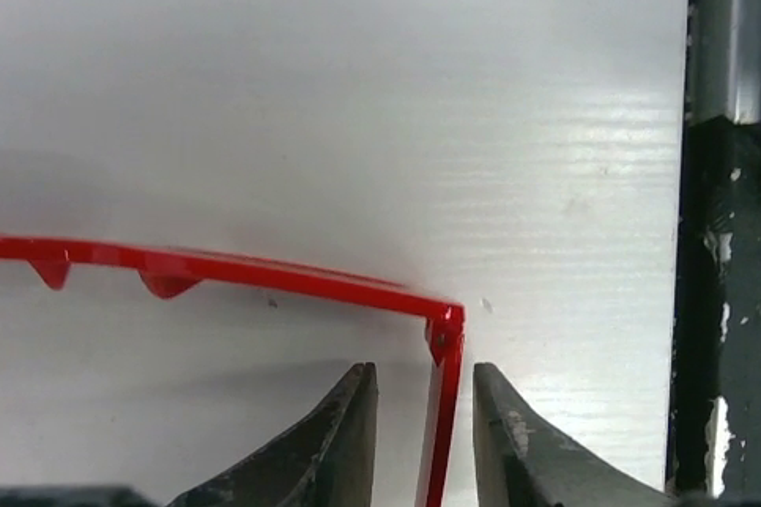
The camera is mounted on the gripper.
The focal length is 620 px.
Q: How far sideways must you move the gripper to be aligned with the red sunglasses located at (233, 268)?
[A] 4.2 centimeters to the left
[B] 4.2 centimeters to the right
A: [A] 4.2 centimeters to the left
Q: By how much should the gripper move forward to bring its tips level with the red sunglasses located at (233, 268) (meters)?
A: 0.012 meters
